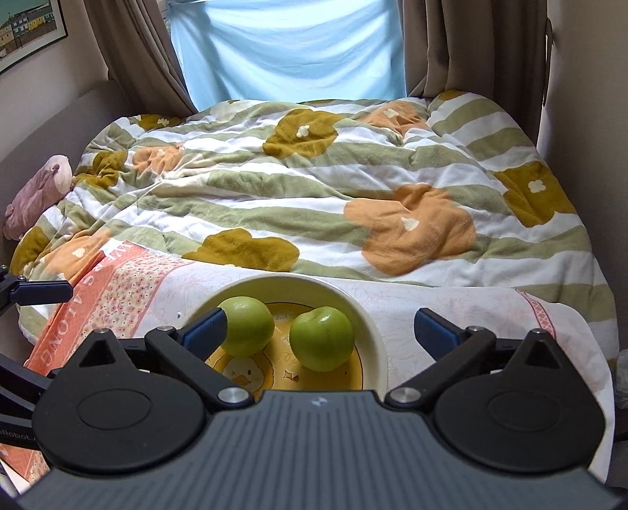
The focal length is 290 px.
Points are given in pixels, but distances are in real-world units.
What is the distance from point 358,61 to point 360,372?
1332 millimetres

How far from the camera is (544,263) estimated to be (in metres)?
0.43

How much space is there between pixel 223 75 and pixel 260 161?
2.835 feet

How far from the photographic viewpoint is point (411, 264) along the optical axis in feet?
1.75

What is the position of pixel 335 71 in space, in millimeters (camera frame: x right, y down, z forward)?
(83, -804, 1209)

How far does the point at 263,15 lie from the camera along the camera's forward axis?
1054mm

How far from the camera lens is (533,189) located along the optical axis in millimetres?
575

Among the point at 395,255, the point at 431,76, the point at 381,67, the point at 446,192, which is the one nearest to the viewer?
the point at 395,255

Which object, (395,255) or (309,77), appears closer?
(395,255)

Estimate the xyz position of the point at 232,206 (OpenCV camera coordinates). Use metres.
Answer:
(-0.226, -0.094, 0.748)

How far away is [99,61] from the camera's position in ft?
3.49

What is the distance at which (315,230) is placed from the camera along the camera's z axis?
2.005 ft

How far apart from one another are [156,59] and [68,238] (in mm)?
988

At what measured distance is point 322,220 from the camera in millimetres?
619

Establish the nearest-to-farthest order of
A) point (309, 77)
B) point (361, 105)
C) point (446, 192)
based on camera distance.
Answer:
point (446, 192)
point (361, 105)
point (309, 77)

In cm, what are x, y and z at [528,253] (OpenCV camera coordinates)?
(42.2, 2.3, 47.4)

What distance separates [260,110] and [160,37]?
798mm

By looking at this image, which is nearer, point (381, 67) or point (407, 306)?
point (407, 306)

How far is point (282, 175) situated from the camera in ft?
2.51

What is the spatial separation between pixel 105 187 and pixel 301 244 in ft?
2.78

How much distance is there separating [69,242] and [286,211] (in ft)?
2.49

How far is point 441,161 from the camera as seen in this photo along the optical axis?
0.67 m

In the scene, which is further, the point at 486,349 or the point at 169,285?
the point at 169,285
